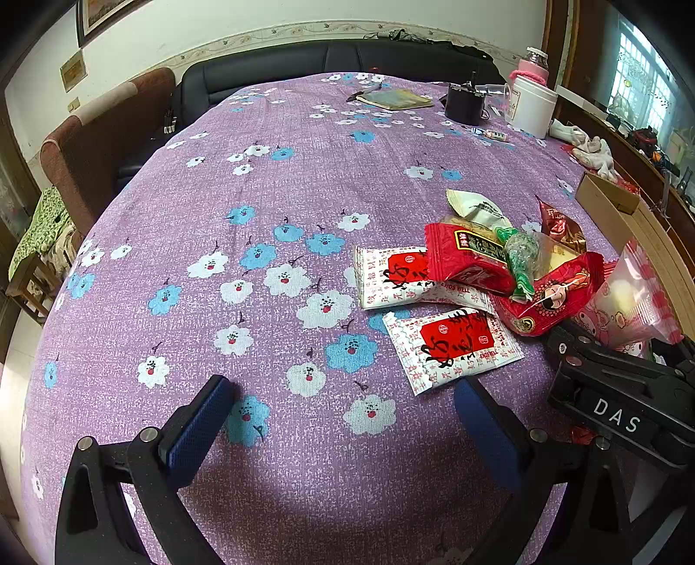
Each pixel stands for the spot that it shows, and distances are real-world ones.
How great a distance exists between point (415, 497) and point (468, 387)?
0.051 meters

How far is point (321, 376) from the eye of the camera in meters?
0.115

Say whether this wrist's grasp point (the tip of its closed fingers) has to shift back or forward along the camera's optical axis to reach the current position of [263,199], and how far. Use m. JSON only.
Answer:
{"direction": "forward", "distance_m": 0.056}

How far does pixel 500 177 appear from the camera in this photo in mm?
212

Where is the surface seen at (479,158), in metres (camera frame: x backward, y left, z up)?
(-0.231, -0.147, 0.152)

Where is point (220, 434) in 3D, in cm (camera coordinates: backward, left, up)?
(-9.7, 5.4, -5.9)

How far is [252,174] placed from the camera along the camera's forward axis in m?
0.207

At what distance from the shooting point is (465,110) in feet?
0.945

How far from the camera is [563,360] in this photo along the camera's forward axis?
0.090 m

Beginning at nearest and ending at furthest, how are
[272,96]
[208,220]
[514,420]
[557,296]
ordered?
[514,420]
[557,296]
[208,220]
[272,96]

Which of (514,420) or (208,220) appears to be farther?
(208,220)

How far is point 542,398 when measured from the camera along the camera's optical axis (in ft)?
0.340

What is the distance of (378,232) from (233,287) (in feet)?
0.306

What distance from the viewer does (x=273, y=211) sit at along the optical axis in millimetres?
178

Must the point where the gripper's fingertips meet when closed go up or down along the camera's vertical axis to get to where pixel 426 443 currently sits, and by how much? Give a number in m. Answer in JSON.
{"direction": "down", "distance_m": 0.026}

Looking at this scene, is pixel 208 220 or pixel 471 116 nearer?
pixel 208 220

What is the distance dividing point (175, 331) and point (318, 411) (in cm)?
8.7

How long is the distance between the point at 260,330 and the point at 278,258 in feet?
0.152

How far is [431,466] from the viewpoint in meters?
0.092

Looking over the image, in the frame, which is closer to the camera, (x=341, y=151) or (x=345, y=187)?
(x=345, y=187)

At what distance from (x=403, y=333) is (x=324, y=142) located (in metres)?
0.219

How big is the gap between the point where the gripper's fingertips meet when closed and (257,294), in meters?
0.059

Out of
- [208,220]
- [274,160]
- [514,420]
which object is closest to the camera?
[514,420]

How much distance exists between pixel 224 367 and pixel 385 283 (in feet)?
0.284

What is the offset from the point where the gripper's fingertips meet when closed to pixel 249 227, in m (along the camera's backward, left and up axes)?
(-0.037, 0.063, 0.084)

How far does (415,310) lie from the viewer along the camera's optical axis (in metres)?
0.133

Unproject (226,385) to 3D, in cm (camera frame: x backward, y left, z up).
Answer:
(-10.3, 5.0, -3.7)
